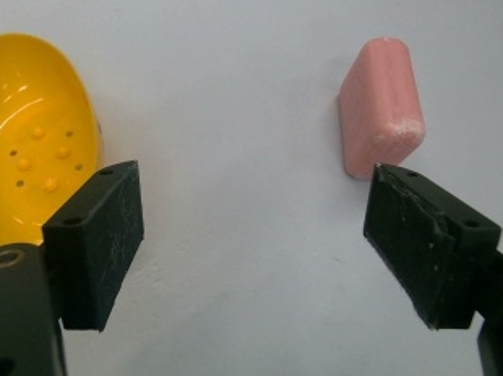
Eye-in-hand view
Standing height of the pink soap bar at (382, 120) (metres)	0.05
